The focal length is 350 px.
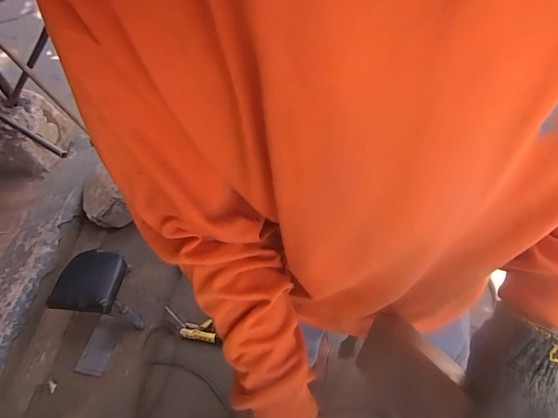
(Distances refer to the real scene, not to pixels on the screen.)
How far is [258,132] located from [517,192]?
0.17 meters

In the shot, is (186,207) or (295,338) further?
(295,338)

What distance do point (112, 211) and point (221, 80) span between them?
138.4 cm

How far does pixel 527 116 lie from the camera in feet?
0.52

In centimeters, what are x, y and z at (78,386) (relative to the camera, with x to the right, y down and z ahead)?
(-66.1, 58.8, 115.6)

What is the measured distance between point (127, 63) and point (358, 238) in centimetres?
17.1

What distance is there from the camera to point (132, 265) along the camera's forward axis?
1.36 m

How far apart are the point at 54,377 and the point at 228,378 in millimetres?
582

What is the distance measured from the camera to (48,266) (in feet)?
4.18

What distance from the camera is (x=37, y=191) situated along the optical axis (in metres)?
1.46

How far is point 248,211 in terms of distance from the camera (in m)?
0.31

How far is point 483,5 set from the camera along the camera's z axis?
0.12 metres

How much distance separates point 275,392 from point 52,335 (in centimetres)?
123.8

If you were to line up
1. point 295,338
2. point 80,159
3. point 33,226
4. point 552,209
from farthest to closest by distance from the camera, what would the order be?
1. point 80,159
2. point 33,226
3. point 295,338
4. point 552,209

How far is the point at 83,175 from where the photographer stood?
4.889 ft

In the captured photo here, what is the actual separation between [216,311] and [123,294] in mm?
1122

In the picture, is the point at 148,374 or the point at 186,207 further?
the point at 148,374

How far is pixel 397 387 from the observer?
0.37 m

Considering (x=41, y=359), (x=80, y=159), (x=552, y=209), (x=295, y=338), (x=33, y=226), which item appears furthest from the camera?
(x=80, y=159)

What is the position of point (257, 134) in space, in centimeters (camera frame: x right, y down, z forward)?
(-1.2, -4.1, 19.2)

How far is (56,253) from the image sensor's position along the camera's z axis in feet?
4.29

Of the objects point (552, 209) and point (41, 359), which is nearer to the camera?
point (552, 209)

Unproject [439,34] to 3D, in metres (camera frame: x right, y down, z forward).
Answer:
(0.061, -0.066, 0.131)
